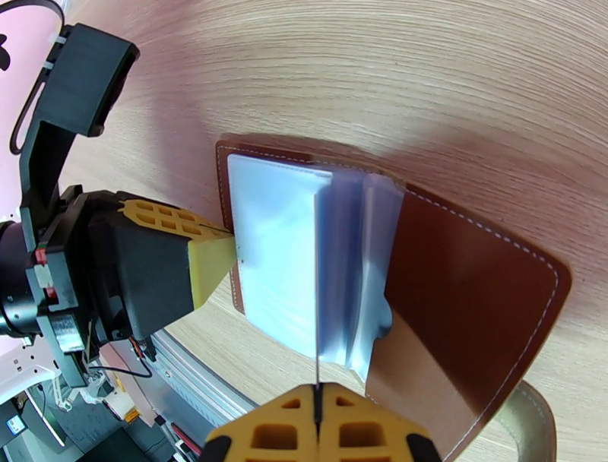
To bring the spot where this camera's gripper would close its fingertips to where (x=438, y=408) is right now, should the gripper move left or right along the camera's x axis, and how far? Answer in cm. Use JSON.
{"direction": "right", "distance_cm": 4.0}

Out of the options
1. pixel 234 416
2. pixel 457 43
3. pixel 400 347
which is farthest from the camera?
pixel 234 416

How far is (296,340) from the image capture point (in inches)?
6.00

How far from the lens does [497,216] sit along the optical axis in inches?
3.58

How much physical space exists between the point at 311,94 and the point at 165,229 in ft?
0.27

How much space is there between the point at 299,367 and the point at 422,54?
6.94 inches

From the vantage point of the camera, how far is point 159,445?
9.201 feet

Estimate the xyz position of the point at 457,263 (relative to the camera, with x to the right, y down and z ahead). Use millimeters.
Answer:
(40, 7, 82)

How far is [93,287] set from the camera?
114mm

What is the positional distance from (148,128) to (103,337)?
0.456 feet

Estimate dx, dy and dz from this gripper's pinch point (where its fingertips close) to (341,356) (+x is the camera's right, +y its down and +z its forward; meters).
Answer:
(0.010, 0.005, 0.050)

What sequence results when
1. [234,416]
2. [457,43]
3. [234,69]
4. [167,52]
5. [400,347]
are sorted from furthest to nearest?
[234,416], [167,52], [234,69], [400,347], [457,43]

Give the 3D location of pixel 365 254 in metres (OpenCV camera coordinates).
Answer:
(0.018, 0.005, 0.110)

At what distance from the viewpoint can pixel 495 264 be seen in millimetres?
72

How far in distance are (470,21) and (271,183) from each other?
0.312 feet

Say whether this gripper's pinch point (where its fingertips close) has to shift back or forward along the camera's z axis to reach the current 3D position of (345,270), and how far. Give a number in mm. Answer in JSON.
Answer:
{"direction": "forward", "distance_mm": 30}

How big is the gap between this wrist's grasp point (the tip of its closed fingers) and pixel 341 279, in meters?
0.05

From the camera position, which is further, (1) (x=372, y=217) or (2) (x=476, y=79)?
(1) (x=372, y=217)

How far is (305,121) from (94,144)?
27.4cm

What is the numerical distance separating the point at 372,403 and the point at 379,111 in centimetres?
9.0

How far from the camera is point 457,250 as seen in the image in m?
0.08

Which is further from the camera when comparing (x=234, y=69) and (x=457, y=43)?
(x=234, y=69)

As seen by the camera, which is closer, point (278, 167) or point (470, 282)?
point (470, 282)

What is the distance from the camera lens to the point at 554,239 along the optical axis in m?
0.08

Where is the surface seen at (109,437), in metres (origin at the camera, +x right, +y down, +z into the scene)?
(-2.419, 2.351, 2.551)

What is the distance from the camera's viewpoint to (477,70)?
7.6 centimetres

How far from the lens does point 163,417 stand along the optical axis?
0.67 meters
